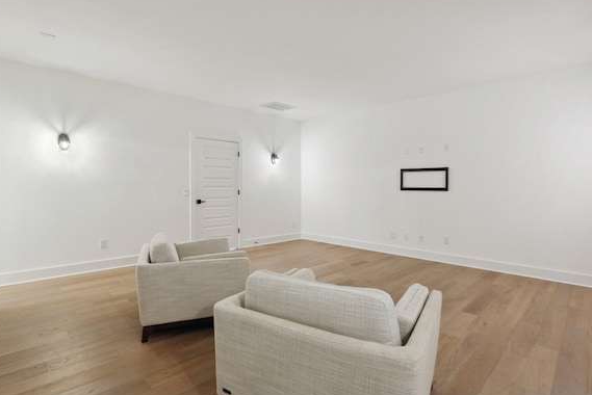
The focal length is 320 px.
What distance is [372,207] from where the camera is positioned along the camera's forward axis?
6.20m

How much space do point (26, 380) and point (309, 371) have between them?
194 centimetres

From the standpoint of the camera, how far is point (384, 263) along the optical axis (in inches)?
202

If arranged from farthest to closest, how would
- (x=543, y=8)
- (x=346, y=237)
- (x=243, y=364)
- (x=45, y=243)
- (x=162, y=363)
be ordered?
1. (x=346, y=237)
2. (x=45, y=243)
3. (x=543, y=8)
4. (x=162, y=363)
5. (x=243, y=364)

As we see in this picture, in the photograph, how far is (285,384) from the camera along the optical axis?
1.46 metres

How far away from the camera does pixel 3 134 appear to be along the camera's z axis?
3.75 m

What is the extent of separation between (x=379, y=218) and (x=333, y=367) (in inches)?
196

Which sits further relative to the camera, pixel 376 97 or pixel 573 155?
pixel 376 97

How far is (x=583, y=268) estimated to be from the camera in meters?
4.16

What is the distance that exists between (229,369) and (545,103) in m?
5.04

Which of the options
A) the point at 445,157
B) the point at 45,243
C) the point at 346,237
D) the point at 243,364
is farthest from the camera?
the point at 346,237

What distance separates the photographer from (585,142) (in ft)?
13.4

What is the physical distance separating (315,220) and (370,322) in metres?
5.87

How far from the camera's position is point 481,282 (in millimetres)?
4221

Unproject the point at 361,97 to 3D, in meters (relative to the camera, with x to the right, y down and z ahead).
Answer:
(1.13, -1.74, 5.48)

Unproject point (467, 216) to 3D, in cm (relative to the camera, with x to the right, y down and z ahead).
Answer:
(266, 29, 503)

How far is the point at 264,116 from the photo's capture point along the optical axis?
21.9 ft

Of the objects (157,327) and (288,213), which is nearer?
(157,327)

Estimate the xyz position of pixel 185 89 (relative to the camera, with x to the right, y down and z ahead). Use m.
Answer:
(-1.79, -1.74, 5.00)

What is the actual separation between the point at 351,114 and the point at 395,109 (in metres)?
0.98

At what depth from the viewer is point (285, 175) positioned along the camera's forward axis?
7119 mm

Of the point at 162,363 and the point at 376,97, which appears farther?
the point at 376,97

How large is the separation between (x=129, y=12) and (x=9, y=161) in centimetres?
264
